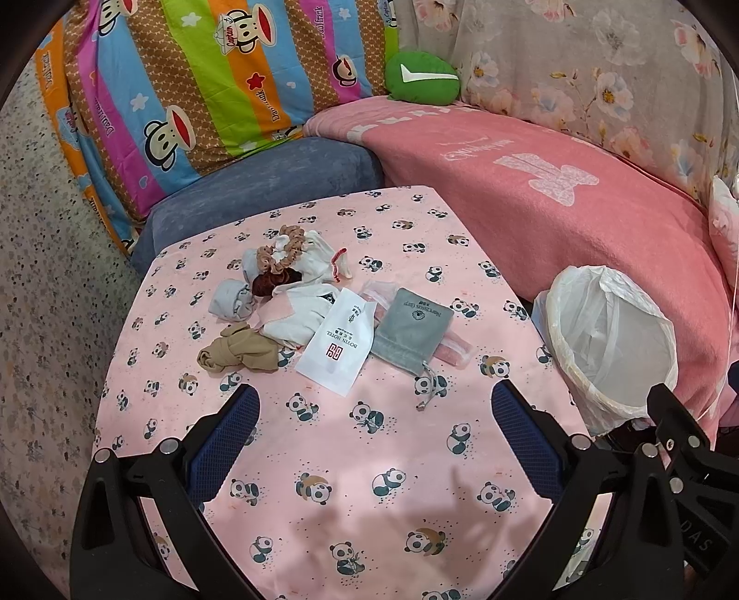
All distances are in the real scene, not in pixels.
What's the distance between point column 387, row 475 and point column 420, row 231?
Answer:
36.7 centimetres.
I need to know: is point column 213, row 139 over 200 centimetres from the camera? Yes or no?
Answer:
No.
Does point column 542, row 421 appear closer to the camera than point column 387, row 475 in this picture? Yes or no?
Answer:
Yes.
